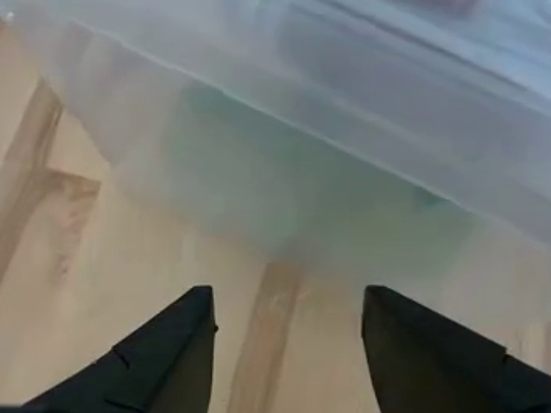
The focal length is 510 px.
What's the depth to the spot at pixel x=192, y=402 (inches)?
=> Roughly 3 inches
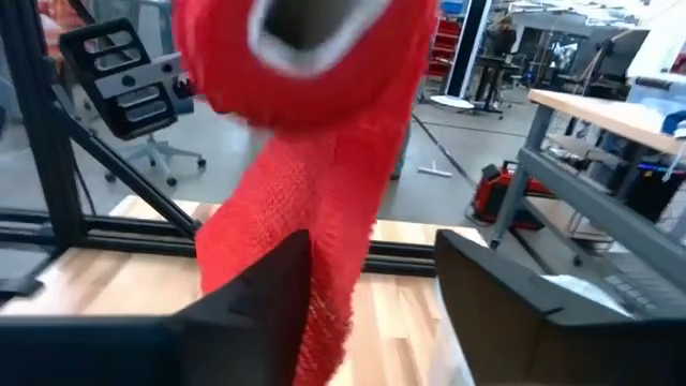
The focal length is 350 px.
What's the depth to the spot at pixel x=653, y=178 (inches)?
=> Roughly 92 inches
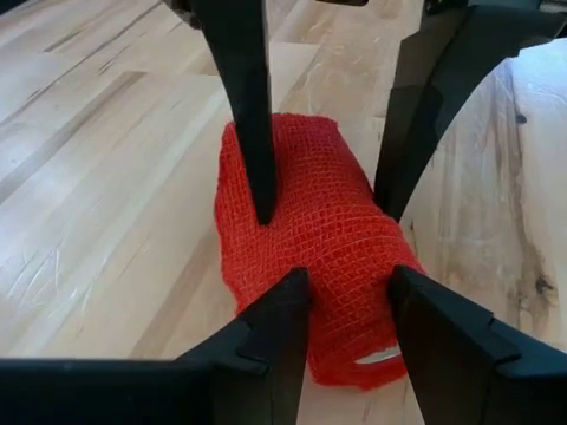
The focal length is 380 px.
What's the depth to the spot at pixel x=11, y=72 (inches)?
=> Roughly 12 inches
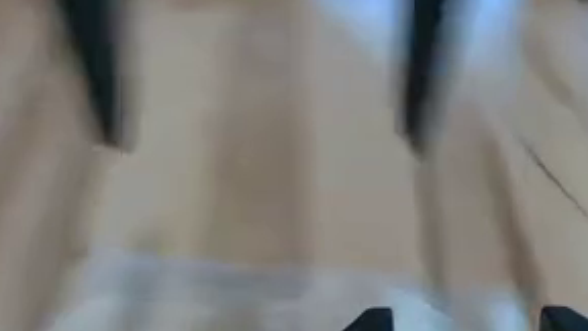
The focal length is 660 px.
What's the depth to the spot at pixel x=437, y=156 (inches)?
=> Roughly 12 inches
